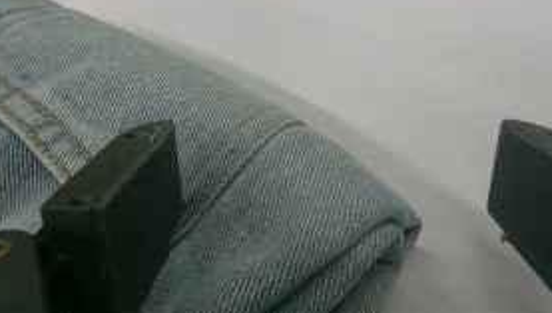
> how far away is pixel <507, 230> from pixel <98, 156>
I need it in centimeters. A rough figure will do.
9
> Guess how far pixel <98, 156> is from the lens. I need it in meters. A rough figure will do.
0.08
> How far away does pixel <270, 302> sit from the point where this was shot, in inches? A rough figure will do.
3
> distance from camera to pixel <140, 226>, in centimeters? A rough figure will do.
8
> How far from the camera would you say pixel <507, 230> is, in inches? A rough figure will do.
4
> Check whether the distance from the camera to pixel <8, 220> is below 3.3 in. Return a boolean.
false
